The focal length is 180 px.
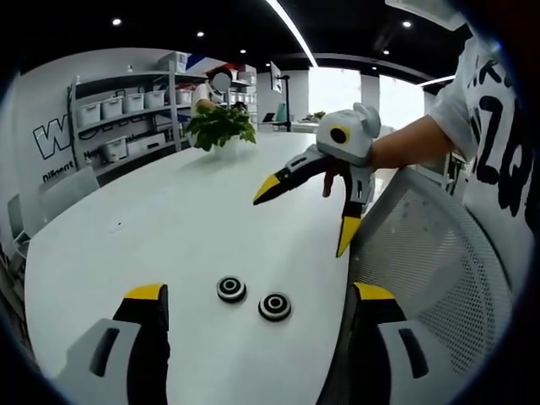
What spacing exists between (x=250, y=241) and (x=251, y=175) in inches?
15.17

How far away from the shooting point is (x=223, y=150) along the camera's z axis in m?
0.876

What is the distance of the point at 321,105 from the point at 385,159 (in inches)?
211.51

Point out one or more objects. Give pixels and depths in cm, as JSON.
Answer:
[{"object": "wheels", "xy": [231, 288], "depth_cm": 23.6}]

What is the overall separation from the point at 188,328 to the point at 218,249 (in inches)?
6.70

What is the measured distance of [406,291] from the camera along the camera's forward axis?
0.163m

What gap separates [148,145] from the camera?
81.80 inches

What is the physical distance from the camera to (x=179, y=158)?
1040 millimetres

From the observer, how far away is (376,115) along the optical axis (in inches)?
6.86

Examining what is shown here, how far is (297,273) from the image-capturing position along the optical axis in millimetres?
278

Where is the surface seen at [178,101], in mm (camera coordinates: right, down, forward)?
(-1370, -1614, 2202)

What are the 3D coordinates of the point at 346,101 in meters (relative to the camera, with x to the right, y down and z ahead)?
(2.368, -3.062, 4.259)

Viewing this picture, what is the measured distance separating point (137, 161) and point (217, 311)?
2864mm

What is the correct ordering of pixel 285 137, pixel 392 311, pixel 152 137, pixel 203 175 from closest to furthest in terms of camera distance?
pixel 392 311, pixel 203 175, pixel 285 137, pixel 152 137

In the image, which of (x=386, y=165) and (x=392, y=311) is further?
(x=386, y=165)

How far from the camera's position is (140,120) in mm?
2096

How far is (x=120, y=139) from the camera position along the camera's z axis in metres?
1.561
